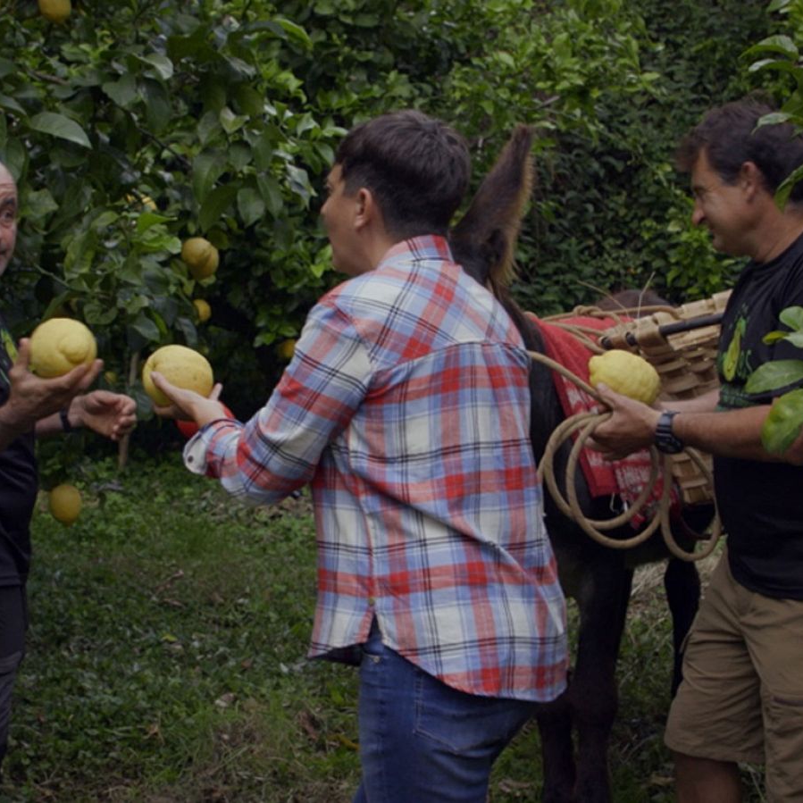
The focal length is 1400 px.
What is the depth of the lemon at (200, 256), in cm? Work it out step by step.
Edge pixels: (200, 236), (200, 280)
True size ≈ 13.4 cm
Size in pixels = 280 - 236 = 44 px
Depth = focal length × true size / size in pixels = 1400 × 13.4 / 44 = 426.4 cm
